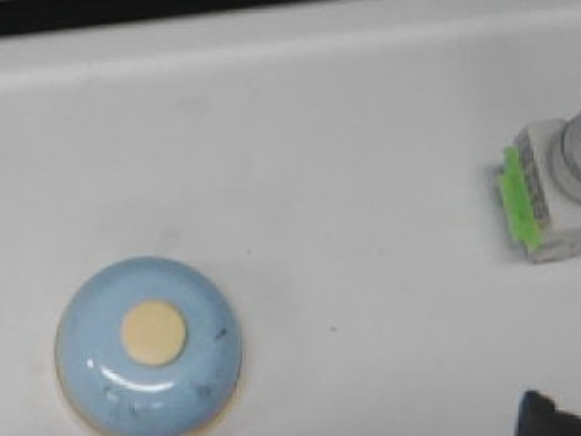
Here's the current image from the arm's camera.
Which is further into the scene, point (392, 237) or point (57, 353)?
[A] point (57, 353) [B] point (392, 237)
B
Point (209, 211) is how far from the camera?
[A] 6.2 inches [B] 13.1 inches [C] 9.0 inches [D] 19.1 inches
B
Work out which of point (65, 114) and point (114, 304) is closer to the camera.
[A] point (114, 304) [B] point (65, 114)
A
What's the distance between point (371, 391) and point (120, 306)?
[A] 0.8 inches [B] 3.8 inches [C] 1.8 inches
B
Depth of point (120, 306) from the viewer?
[A] 21.2 inches [B] 11.0 inches
B
Less than 30 inches from the camera: is that where point (371, 391) is?
[A] Yes [B] No
A
